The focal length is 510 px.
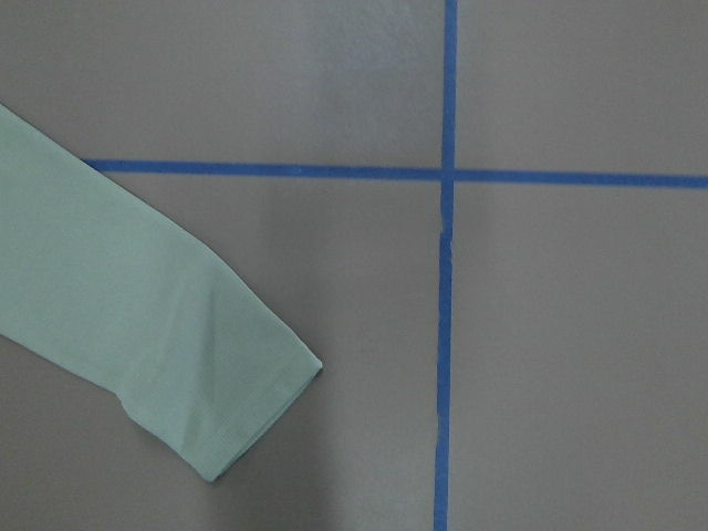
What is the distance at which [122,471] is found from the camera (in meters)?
0.391

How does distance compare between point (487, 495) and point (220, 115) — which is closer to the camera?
point (487, 495)

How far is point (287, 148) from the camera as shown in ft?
1.339

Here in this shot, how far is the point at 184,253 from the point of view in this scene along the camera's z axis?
40.2cm

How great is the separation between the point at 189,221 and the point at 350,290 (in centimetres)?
13.8

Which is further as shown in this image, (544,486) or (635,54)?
(635,54)

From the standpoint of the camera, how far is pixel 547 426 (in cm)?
38.7

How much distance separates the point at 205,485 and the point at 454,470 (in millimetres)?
189

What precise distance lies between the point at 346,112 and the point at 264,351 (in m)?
0.200

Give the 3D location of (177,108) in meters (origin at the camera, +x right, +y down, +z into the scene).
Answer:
(-0.144, -0.125, 0.413)

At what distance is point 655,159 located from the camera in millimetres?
401

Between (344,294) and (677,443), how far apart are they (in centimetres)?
27.5

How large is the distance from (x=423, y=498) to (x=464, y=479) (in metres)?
0.034

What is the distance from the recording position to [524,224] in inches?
15.73

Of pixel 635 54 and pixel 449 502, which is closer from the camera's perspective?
pixel 449 502

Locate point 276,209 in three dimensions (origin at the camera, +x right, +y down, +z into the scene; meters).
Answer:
(-0.063, -0.043, 0.404)

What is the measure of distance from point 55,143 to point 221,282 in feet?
0.584

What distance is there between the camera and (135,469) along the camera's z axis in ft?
1.281

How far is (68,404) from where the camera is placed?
1.297 ft

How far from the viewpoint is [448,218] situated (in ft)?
1.316

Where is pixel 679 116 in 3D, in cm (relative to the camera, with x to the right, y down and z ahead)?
(25.7, -11.7, 40.4)
